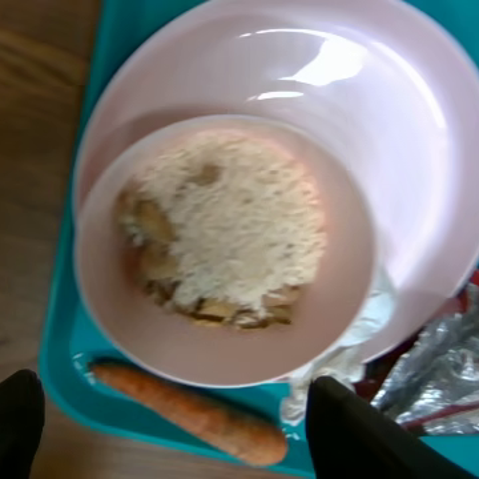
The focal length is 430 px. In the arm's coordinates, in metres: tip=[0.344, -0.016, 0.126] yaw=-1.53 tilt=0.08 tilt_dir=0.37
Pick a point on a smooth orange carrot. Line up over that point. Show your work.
Smooth orange carrot: pixel (233, 430)
Going straight down, the gripper lands at: (181, 230)
Offset right in the picture ≈ 0.031 m
Offset up in the picture ≈ -0.123 m
Picture right, in the arm's axes = (cos(yaw), sin(yaw)) = (cos(-1.53), sin(-1.53)) = (0.041, -0.999)
Picture up, in the arm's axes = (-sin(yaw), cos(yaw)) = (0.999, 0.041)
Move = offset right * picture right + offset up * picture up = 0.031 * (0.041, -0.999) + (-0.123) * (0.999, 0.041) = (-0.122, -0.036) m
New position = tip + move = (0.344, -0.016) + (-0.122, -0.036) = (0.222, -0.052) m
Distance to move = sqrt((-0.122)^2 + (-0.036)^2) = 0.127 m
Already lined up (within 0.02 m)? 0.127 >= 0.02, so no
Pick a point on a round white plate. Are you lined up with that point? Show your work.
Round white plate: pixel (345, 67)
Going straight down, the gripper lands at: (181, 230)
Offset right in the picture ≈ 0.069 m
Offset up in the picture ≈ 0.068 m
Picture right, in the arm's axes = (cos(yaw), sin(yaw)) = (cos(-1.53), sin(-1.53)) = (0.041, -0.999)
Picture up, in the arm's axes = (-sin(yaw), cos(yaw)) = (0.999, 0.041)
Move = offset right * picture right + offset up * picture up = 0.069 * (0.041, -0.999) + 0.068 * (0.999, 0.041) = (0.071, -0.066) m
New position = tip + move = (0.344, -0.016) + (0.071, -0.066) = (0.415, -0.082) m
Distance to move = sqrt(0.071^2 + (-0.066)^2) = 0.097 m
Lined up (within 0.02 m)? 0.097 >= 0.02, so no
